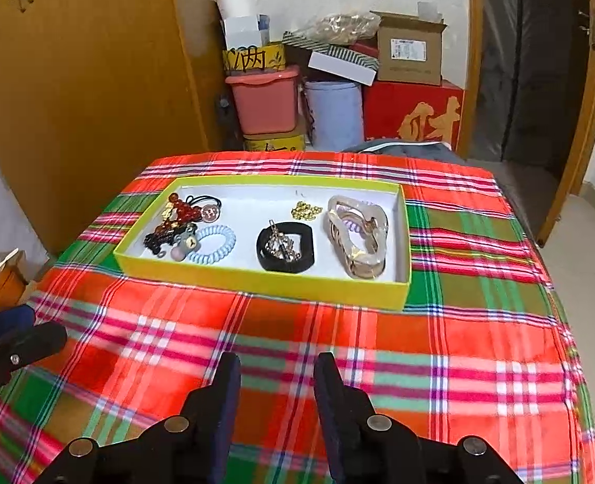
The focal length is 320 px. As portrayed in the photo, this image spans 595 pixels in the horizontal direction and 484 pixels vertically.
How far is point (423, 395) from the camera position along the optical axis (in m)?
0.194

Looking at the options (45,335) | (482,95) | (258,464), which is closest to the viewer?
(45,335)

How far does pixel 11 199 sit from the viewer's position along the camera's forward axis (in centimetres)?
83.2

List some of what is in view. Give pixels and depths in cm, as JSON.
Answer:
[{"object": "tray", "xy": [256, 275], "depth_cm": 25.7}]

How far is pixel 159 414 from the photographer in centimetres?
19.1

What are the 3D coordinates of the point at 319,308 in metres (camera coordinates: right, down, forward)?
(0.019, 0.054, 0.260)

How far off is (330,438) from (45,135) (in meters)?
1.067

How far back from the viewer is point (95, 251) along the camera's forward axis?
0.345 m

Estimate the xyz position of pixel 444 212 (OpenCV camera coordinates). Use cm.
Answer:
(17.5, -3.9, 35.4)

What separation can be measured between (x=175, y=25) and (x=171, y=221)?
1.799 feet

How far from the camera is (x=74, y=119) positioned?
695 millimetres

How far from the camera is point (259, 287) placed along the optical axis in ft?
0.874

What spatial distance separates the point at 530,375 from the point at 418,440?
0.203m

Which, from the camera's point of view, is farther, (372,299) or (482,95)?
(482,95)

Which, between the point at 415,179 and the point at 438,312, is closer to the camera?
the point at 438,312

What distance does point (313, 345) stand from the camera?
234 millimetres

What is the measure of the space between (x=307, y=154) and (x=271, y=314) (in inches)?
11.74

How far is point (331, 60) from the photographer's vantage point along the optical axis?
2.921ft
